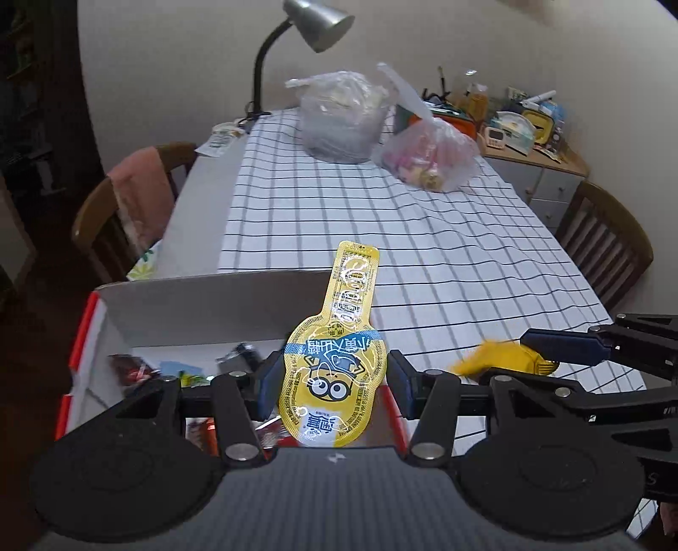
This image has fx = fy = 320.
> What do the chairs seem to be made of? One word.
Wood
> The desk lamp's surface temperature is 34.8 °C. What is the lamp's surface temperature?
The lamp's surface temperature is 34.8 °C.
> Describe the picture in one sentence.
A black gripper holds a yellow cartoon-printed package above an open box of packets, beside a table with a checked cloth, a lamp and plastic bags.
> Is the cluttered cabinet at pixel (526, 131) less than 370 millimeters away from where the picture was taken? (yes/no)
no
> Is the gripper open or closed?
Closed on a yellow package
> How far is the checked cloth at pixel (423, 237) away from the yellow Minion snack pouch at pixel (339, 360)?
427 millimeters
